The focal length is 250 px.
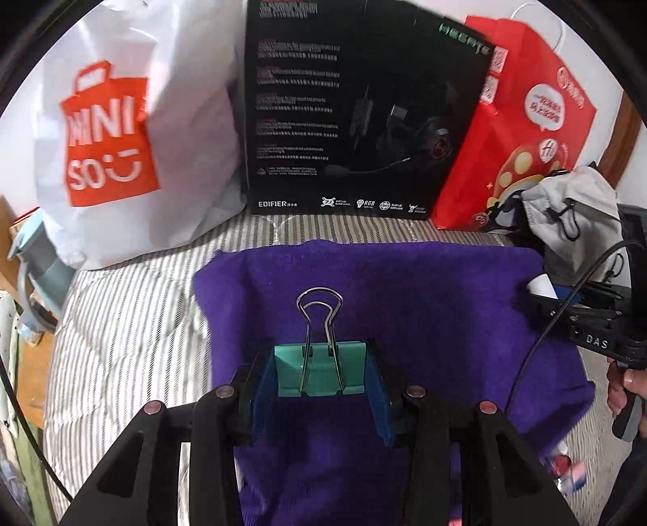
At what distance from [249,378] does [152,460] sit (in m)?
0.050

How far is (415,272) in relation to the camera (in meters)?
0.209

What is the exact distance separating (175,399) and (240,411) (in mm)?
117

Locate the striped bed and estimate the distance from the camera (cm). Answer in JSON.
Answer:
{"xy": [121, 323], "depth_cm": 16.9}

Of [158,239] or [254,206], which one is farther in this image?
[254,206]

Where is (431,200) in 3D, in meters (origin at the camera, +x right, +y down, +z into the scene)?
(0.129, -0.092, 0.255)

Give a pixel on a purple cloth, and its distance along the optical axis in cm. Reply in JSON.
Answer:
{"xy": [404, 291], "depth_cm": 20.7}

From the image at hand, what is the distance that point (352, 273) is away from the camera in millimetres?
198

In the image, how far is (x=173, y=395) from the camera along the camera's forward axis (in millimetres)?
146

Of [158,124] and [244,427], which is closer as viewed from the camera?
[244,427]

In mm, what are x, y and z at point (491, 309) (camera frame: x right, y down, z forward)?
(175, 30, 209)

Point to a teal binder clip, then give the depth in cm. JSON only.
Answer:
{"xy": [319, 374], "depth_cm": 11.2}

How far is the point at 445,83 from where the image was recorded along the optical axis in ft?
0.468

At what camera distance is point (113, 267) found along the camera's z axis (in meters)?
0.200

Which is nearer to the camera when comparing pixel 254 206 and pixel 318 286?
pixel 318 286

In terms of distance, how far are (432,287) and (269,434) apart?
181mm

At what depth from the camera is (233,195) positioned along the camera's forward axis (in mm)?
223

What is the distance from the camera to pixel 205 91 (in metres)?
0.116

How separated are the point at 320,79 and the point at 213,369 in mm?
219

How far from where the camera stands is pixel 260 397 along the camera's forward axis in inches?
3.25
